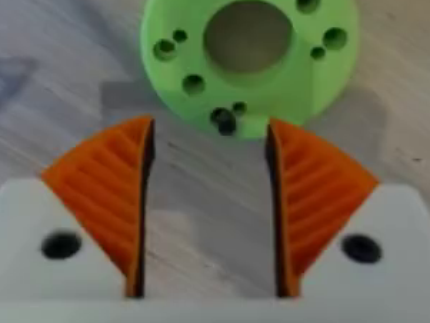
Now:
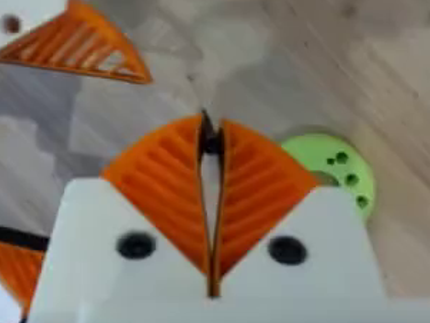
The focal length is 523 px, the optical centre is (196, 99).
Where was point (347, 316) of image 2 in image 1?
on the gripper
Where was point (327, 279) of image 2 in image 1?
on the gripper
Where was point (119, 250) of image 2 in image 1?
on the gripper
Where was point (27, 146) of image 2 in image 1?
out of view
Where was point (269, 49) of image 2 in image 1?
out of view
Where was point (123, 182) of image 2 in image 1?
on the gripper
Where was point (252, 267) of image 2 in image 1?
on the gripper
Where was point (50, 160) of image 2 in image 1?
out of view
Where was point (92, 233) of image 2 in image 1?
on the gripper
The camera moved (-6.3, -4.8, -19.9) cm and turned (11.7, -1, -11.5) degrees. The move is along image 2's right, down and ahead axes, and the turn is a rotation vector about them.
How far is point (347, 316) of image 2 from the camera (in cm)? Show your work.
In image 1: it moves with the camera, so can't triangulate
Estimated depth ≈ 9.4 cm
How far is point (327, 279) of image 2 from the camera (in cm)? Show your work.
In image 1: it moves with the camera, so can't triangulate
Estimated depth ≈ 10.7 cm
